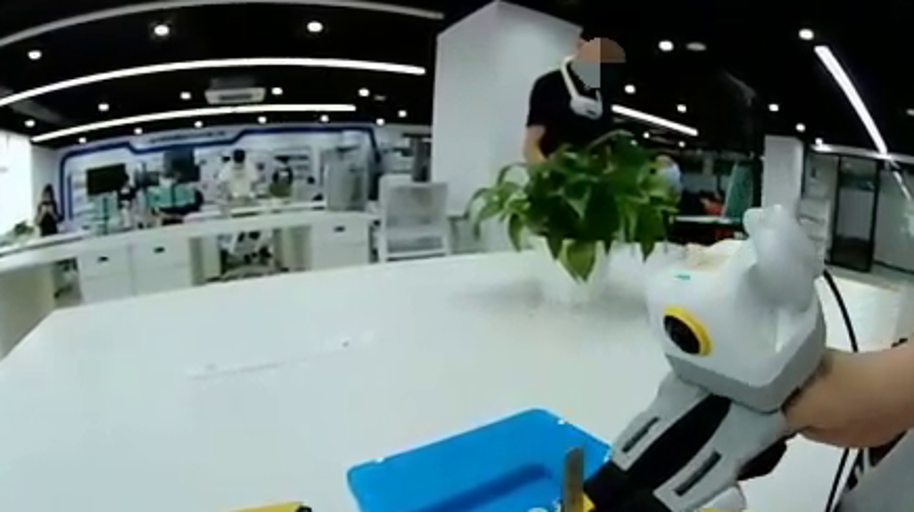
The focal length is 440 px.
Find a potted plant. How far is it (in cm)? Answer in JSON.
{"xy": [599, 195], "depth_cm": 73.0}
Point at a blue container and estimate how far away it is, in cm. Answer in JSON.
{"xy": [442, 502], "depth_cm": 29.4}
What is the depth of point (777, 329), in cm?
15.9
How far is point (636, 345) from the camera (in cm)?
64.1
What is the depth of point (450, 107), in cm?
345.4
